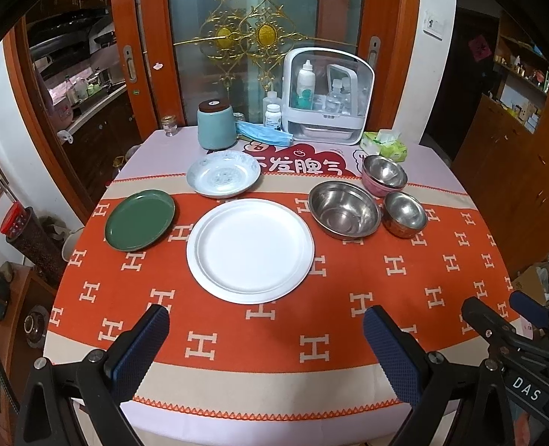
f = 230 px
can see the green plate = YES
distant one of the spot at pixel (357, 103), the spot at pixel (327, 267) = The spot at pixel (357, 103)
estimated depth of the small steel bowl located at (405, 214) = 46.2cm
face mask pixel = (263, 133)
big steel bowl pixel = (344, 214)
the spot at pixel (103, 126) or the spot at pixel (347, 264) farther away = The spot at pixel (103, 126)
